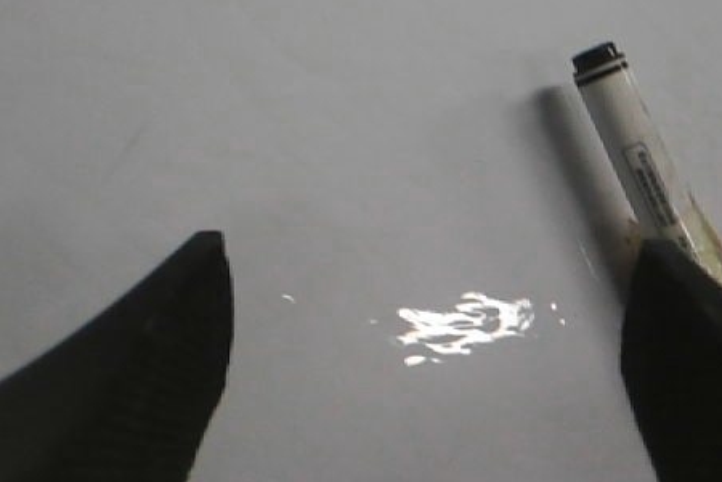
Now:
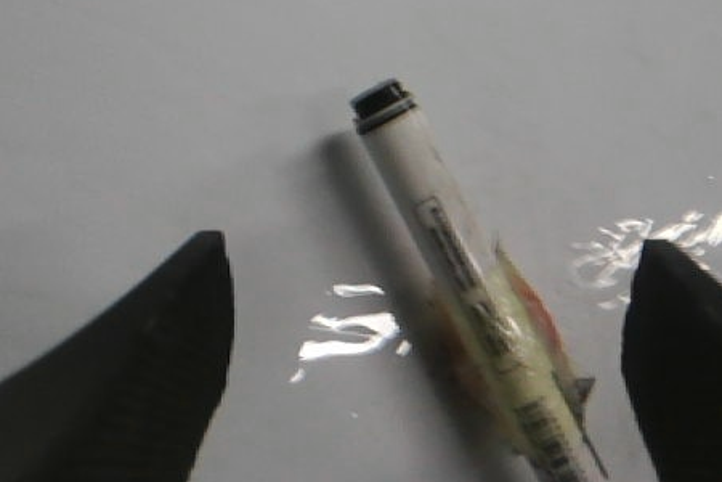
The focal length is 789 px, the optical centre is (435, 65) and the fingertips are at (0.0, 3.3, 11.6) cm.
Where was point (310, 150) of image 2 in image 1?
[529, 98]
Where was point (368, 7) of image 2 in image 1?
out of view
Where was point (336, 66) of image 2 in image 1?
[551, 28]
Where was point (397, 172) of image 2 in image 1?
[609, 120]
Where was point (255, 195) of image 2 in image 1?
[485, 130]
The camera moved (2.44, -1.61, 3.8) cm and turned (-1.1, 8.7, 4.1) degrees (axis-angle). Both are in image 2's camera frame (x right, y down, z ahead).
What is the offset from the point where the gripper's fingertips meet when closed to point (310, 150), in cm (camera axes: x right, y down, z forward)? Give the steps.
Match in image 1: (529, 98)
Lens distortion: small
Without the rotation = (529, 98) rotated by (1.1, -8.7, -4.1) degrees = (410, 80)
Shift in x = 410 − 310 = 100 px
Pixels from centre = 410 − 435 = -25 px
Depth = (focal length × move right − pixels from centre × move ahead) ÷ shift = (789 × 2.44 − (-25) × 3.8) ÷ 100 = (1925.16 − (-95)) ÷ 100 = 2020.16 ÷ 100 = 20.2 cm
Right of the camera = (x − centre x) × depth ÷ focal length = (310 − 435) × 20.2 ÷ 789 = -3.2 cm
Down from the camera = (y − centre y) × depth ÷ focal length = (150 − 65) × 20.2 ÷ 789 = 2.2 cm
From the fingertips = (right, down, depth) − fingertips = (-3.2, 2.2, 20.2) − (0.0, 3.3, 11.6) = (-3.2, -1.1, 8.6) cm
Between the fingers? no
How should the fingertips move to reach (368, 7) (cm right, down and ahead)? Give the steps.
Match in image 1: out of view, so can't triangulate
Depth by eye ≈ 21.4 cm
Right of the camera = (x − centre x) × depth ÷ focal length = (368 − 435) × 21.4 ÷ 789 = -1.8 cm
Down from the camera = (y − centre y) × depth ÷ focal length = (7 − 65) × 21.4 ÷ 789 = -1.6 cm
From the fingertips = (right, down, depth) − fingertips = (-1.8, -1.6, 21.4) − (0.0, 3.3, 11.6) = (-1.8, -4.9, 9.8) cm
Between the fingers? no
